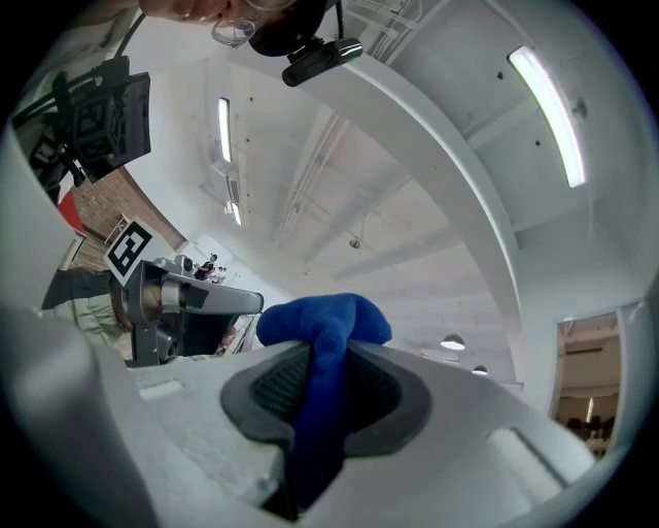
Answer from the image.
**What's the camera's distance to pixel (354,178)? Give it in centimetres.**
250

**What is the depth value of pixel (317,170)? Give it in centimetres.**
262

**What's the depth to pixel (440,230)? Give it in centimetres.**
241

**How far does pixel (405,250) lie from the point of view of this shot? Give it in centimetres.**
317

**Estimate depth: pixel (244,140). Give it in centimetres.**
258

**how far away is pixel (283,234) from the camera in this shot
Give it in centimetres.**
496

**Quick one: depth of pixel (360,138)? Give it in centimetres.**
188

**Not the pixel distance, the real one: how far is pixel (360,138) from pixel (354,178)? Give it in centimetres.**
70

